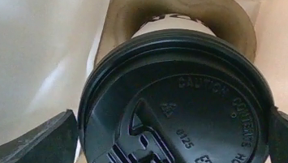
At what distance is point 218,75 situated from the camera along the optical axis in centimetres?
12.9

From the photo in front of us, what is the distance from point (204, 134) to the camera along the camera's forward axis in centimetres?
13.5

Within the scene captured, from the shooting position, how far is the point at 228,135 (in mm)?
134

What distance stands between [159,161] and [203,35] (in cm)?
5.2

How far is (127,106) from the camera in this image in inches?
5.32

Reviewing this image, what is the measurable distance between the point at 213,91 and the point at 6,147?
0.072 m

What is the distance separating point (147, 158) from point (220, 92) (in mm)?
39

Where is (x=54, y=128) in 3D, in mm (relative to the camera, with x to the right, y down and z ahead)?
(-31, 16, 125)

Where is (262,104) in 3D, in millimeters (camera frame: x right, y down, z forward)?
(47, 9, 135)

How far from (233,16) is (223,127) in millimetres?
119

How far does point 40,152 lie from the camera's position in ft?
0.368

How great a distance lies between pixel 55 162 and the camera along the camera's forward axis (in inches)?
4.95

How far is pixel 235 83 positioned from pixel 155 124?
0.112 feet

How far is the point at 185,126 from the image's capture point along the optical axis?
0.135 metres

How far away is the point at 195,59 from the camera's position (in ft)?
0.421

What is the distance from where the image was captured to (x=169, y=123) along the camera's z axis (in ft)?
0.444

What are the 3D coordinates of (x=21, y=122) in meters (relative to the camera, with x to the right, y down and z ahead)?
(-0.085, 0.029, 0.255)
